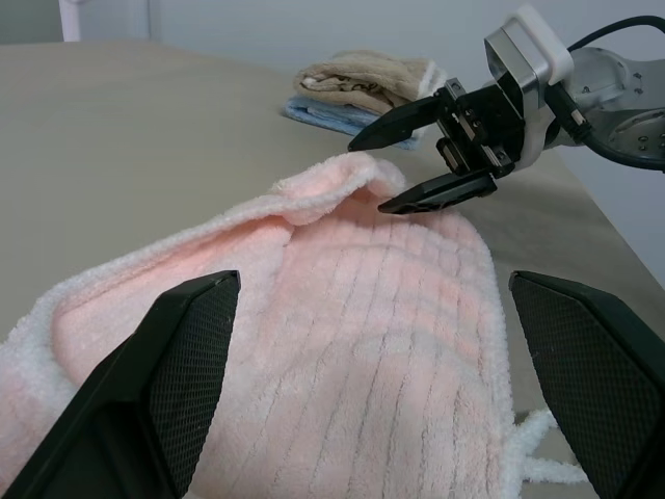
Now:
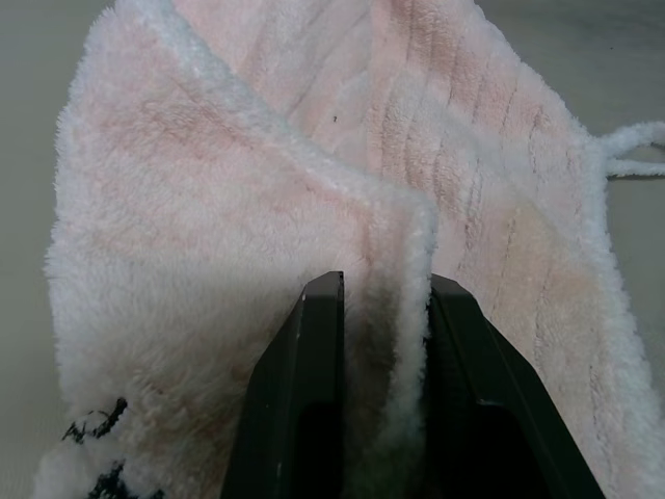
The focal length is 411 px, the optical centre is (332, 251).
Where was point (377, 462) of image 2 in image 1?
out of view
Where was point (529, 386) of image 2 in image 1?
on the gripper
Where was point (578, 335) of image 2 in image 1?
out of view
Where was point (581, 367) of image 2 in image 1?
out of view
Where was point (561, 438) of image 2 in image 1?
on the gripper
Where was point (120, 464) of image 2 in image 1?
out of view
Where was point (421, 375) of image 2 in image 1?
out of view
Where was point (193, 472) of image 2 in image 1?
out of view
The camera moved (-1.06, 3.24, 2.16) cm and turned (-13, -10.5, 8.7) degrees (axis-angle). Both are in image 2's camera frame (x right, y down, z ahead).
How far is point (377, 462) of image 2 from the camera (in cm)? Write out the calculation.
Same point in image 1: out of view, so can't triangulate
Depth ≈ 7.0 cm
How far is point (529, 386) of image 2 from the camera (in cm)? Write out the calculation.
Same point in image 1: it moves with the camera, so can't triangulate
Depth ≈ 6.5 cm
